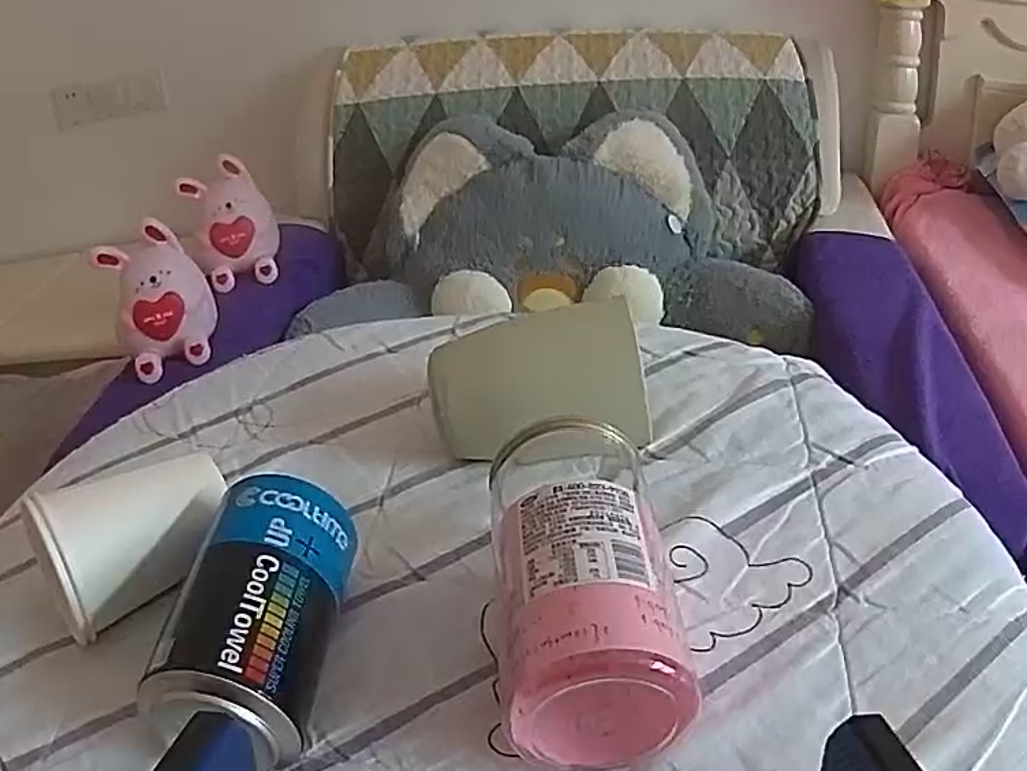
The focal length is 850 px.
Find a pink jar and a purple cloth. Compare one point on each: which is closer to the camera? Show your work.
Pink jar: at (601, 675), depth: about 26.4 cm
Purple cloth: at (881, 342), depth: about 79.2 cm
Comparison: 26.4 < 79.2
Closer to the camera: pink jar
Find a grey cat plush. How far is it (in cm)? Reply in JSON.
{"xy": [495, 224], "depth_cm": 97.9}
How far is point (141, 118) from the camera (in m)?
1.289
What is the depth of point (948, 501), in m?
0.400
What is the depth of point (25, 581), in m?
0.389
